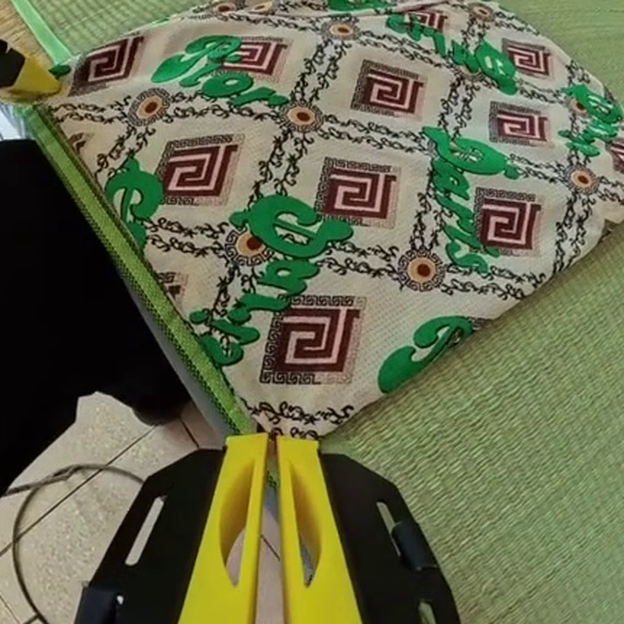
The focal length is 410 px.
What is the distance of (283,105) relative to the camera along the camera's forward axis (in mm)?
242

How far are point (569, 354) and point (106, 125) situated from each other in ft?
1.023

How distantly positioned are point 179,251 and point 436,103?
19.3cm

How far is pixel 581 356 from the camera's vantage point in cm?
23.2

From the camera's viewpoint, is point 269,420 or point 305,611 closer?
point 305,611

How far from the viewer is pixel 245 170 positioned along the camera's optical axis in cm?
23.0

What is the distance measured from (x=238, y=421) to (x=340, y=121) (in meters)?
0.189

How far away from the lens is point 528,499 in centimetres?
20.4

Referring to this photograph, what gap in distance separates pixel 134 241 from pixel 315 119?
5.04 inches

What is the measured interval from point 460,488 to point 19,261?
286mm

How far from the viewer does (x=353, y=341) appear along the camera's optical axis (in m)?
0.209

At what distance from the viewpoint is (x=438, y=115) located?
10.28 inches

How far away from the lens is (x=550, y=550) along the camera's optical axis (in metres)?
0.198

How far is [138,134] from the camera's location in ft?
0.751

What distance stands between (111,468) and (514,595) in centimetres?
82.1

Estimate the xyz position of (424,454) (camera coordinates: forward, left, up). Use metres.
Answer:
(0.206, -0.062, -0.073)

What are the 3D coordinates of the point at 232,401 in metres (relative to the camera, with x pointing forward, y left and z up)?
(0.195, 0.039, -0.043)

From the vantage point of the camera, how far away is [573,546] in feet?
0.659

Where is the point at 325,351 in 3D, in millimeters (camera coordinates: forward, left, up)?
(207, -7, -20)

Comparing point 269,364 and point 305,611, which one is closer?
point 305,611
